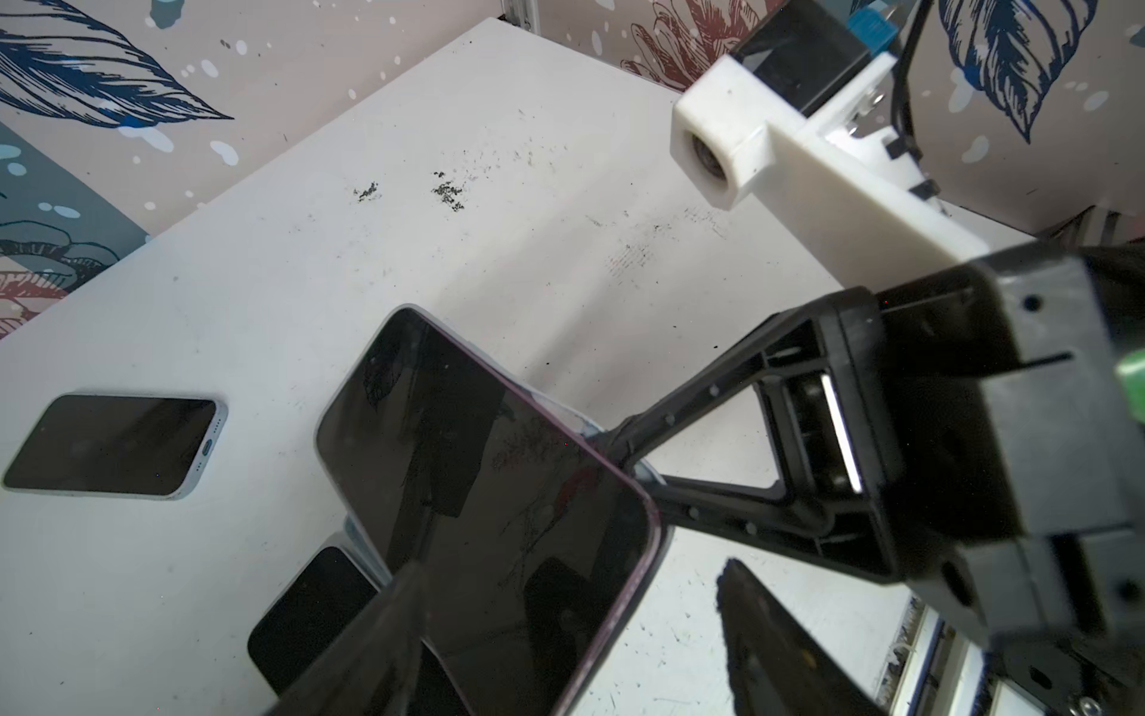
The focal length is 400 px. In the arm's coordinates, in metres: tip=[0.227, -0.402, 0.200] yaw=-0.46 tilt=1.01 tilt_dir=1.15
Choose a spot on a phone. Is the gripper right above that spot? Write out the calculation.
Phone: at (105, 443)
Spot straight below the gripper: (572, 587)
Gap right in the image ≈ -0.368 m
Gap up in the image ≈ 0.100 m
Image right, in the arm's axes = (cos(yaw), sin(yaw)) = (cos(-0.46), sin(-0.46)) = (0.896, -0.444)
Image up, in the arm's axes = (-sin(yaw), cos(yaw)) = (0.444, 0.896)
Move = gap right × image right + gap up × image up = -0.368 × (0.896, -0.444) + 0.100 × (0.444, 0.896) = (-0.285, 0.253) m
Goal = tip + move = (0.227, -0.402) + (-0.285, 0.253) = (-0.058, -0.149) m
Length of the move = √((-0.285)² + 0.253²) = 0.381 m
Lined up (within 0.02 m)? 0.381 ≥ 0.02, so no
